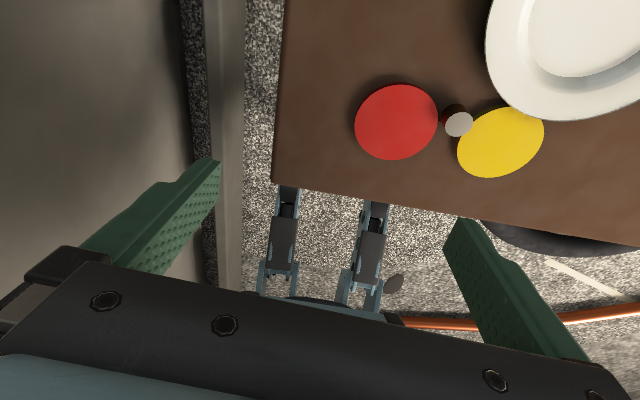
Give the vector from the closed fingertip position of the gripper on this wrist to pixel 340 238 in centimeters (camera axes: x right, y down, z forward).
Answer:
(9.3, 18.7, 144.6)

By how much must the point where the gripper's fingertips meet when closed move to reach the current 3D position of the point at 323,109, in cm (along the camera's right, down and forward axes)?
(-0.4, -10.4, 20.6)

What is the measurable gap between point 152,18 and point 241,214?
33.73 inches

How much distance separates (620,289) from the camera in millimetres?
1701

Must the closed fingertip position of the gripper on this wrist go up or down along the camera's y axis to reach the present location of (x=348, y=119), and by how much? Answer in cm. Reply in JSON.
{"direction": "up", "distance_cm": 9.4}

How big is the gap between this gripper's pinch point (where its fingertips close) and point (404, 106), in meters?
0.230

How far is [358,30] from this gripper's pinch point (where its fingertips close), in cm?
22.7

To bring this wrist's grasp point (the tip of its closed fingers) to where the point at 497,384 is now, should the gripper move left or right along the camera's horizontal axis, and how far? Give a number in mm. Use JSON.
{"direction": "right", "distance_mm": 24}

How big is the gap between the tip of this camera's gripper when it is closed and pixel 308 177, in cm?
26.9

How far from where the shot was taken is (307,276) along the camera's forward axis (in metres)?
1.808

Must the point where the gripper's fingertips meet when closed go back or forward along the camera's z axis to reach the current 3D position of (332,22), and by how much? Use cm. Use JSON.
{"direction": "forward", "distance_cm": 15.1}

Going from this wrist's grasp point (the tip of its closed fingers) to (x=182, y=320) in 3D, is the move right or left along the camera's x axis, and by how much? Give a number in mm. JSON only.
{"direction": "left", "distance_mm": 32}

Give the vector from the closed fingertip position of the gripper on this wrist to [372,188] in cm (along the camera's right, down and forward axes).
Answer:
(6.1, -1.9, 27.0)

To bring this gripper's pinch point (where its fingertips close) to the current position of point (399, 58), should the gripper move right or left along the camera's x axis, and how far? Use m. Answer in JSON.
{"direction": "right", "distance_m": 0.071}

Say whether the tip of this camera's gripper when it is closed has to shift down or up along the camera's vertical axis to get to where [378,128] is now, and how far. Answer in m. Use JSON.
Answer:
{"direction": "up", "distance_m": 0.083}

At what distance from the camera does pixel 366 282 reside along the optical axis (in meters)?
0.769

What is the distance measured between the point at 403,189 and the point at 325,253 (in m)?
1.291

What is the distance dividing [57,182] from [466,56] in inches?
28.75

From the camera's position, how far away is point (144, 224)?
94 mm

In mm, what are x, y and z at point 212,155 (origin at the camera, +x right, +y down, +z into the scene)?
(-346, -143, 1040)
